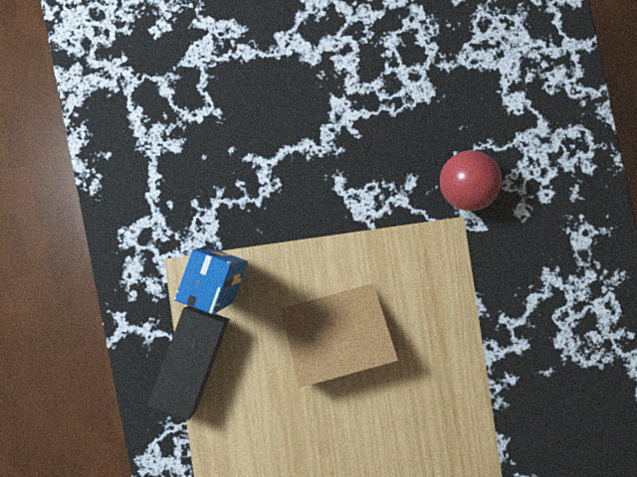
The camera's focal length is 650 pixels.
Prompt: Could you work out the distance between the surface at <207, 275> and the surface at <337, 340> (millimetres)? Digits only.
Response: 157

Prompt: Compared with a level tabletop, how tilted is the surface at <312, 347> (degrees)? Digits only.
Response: 30

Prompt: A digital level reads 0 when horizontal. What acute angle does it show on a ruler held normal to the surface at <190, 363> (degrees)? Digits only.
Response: 90

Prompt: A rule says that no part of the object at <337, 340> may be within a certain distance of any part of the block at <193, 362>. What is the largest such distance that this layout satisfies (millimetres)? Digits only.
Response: 51

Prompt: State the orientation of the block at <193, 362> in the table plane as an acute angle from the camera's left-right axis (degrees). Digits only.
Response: 70

